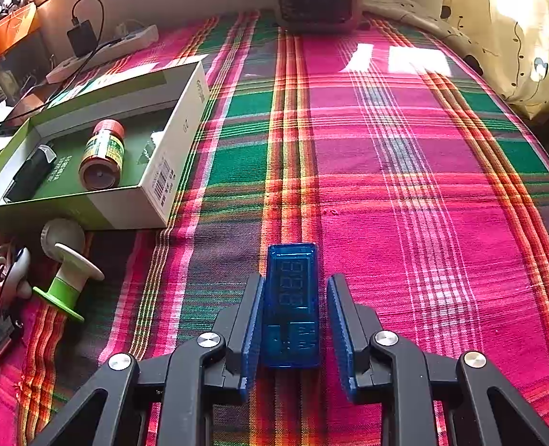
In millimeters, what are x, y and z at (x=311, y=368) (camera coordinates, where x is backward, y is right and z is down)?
(-109, 14, 59)

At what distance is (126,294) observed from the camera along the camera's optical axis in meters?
0.14

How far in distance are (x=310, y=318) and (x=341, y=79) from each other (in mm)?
218

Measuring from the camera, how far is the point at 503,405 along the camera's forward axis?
0.04 meters

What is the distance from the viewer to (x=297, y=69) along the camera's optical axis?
26.3 cm

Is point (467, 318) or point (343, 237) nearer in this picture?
point (467, 318)

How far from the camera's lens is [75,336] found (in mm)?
127

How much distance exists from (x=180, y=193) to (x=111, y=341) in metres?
0.10

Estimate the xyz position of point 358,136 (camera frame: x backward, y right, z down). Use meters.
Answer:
(-0.189, 0.057, -0.059)

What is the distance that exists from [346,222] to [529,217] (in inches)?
4.66

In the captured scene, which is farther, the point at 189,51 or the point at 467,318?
the point at 189,51

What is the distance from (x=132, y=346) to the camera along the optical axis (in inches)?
4.85

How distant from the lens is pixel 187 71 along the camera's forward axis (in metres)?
0.23

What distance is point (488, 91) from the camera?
0.707ft

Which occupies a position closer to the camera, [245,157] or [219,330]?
[219,330]

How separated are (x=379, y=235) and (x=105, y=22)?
0.70 meters

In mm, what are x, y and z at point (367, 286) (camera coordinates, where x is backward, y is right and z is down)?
(-127, 42, 29)

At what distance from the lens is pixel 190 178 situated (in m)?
0.19

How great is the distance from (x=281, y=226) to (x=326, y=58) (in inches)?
8.58

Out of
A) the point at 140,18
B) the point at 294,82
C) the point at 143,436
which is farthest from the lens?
the point at 140,18

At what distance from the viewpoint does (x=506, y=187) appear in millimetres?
146

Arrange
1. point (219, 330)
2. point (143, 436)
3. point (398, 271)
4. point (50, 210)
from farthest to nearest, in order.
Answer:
point (50, 210) → point (398, 271) → point (219, 330) → point (143, 436)

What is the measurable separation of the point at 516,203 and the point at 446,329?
0.325 ft
